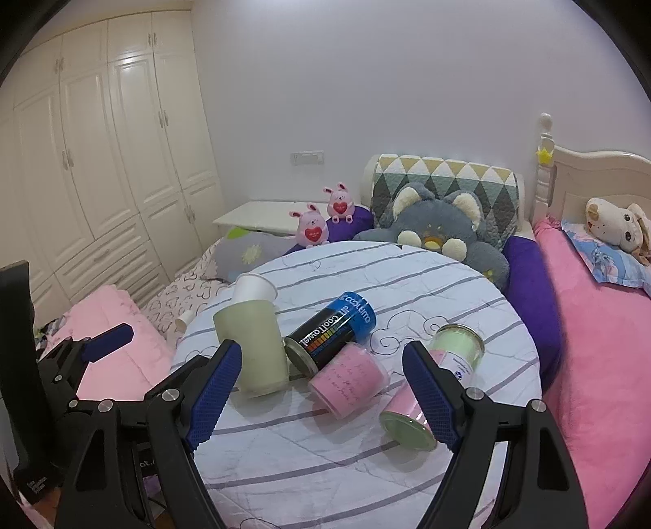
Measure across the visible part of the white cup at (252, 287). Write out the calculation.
Actual span ≈ 6.6 cm
Edge pixels: (234, 288), (275, 287)
Span in the image = √((275 - 234)² + (288 - 287)²) = 41 px
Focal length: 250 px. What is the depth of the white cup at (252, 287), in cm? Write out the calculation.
Distance from the camera = focal length · actual span / span in the image = 250 · 6.6 / 41 = 40.2 cm
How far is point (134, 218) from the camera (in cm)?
138.7
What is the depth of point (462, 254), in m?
0.798
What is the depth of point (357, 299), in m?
0.322
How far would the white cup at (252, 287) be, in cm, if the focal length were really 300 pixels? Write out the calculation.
Distance from the camera = focal length · actual span / span in the image = 300 · 6.6 / 41 = 48.3 cm
